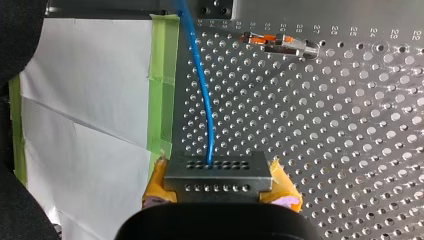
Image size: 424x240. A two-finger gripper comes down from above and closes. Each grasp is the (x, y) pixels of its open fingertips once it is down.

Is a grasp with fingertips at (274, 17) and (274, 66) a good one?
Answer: Yes

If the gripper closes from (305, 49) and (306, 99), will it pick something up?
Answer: No

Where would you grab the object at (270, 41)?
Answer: [[272, 60], [278, 23]]

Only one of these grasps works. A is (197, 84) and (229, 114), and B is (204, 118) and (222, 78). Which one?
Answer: A

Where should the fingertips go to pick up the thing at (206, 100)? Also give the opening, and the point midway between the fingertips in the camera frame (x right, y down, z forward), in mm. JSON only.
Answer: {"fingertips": [[191, 69], [205, 50]], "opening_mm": 29, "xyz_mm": [-18, -79, 350]}

